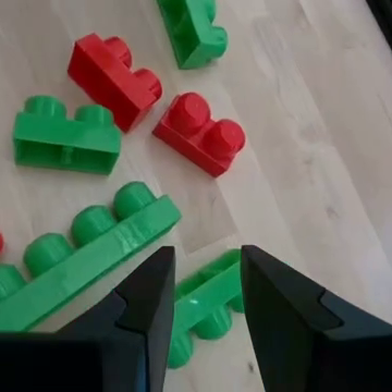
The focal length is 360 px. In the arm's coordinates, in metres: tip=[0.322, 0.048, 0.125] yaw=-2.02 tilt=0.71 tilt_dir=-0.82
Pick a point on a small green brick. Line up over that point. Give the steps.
Small green brick: pixel (205, 299)
Where the gripper would land: (129, 284)
Error right in the picture ≈ 0.043 m
Error up in the picture ≈ -0.009 m
Picture right, in the arm's axes = (cos(yaw), sin(yaw)) = (cos(-2.02), sin(-2.02)) = (-0.434, -0.901)
Picture up, in the arm's axes = (-sin(yaw), cos(yaw)) = (0.901, -0.434)
Move = error right × picture right + error up × picture up = 0.043 × (-0.434, -0.901) + (-0.009) × (0.901, -0.434) = (-0.027, -0.035) m
Goal = tip + move = (0.322, 0.048) + (-0.027, -0.035) = (0.295, 0.013) m
Length of the move = √((-0.027)² + (-0.035)²) = 0.044 m
Lined up already (within 0.02 m)? 0.044 ≥ 0.02, so no
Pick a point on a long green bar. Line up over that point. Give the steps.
Long green bar: pixel (79, 261)
Where the gripper would land: (129, 284)
Error right in the picture ≈ -0.034 m
Error up in the picture ≈ 0.010 m
Picture right, in the arm's axes = (cos(yaw), sin(yaw)) = (cos(-2.02), sin(-2.02)) = (-0.434, -0.901)
Picture up, in the arm's axes = (-sin(yaw), cos(yaw)) = (0.901, -0.434)
Move = error right × picture right + error up × picture up = -0.034 × (-0.434, -0.901) + 0.010 × (0.901, -0.434) = (0.024, 0.026) m
Goal = tip + move = (0.322, 0.048) + (0.024, 0.026) = (0.346, 0.074) m
Length of the move = √(0.024² + 0.026²) = 0.035 m
Lined up already (within 0.02 m)? 0.035 ≥ 0.02, so no
